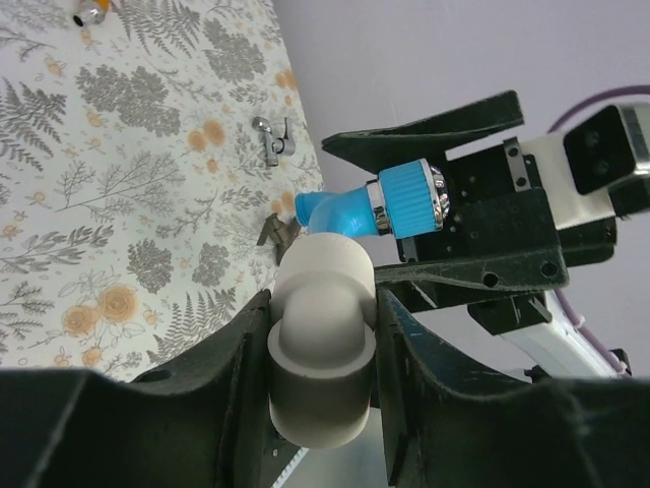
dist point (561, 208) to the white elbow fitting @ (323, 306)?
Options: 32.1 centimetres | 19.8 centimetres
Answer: 19.8 centimetres
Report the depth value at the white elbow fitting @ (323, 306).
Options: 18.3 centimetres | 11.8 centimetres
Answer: 11.8 centimetres
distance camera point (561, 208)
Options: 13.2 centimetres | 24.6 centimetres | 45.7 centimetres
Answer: 24.6 centimetres
